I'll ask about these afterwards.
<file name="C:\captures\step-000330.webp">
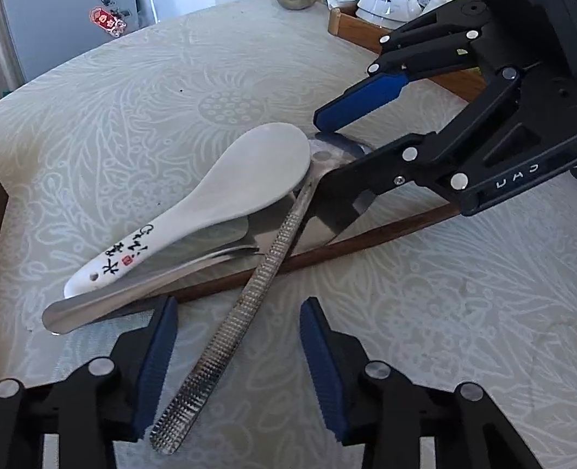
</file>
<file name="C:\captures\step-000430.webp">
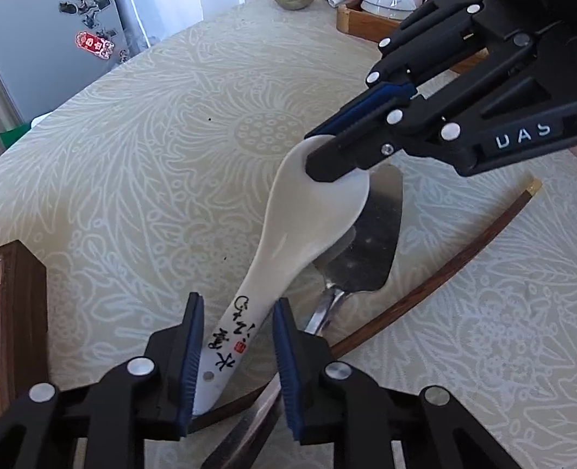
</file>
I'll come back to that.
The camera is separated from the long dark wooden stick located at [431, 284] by fourteen centimetres.
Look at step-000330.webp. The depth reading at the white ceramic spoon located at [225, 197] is fifteen centimetres.
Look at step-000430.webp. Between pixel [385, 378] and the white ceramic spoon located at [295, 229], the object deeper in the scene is the white ceramic spoon located at [295, 229].
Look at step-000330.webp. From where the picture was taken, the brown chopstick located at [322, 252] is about fifteen centimetres away.
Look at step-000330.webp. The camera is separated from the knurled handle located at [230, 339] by twelve centimetres.
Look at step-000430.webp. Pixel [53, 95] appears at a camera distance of fifty-seven centimetres.
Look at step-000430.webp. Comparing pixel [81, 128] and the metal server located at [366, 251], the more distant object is pixel [81, 128].
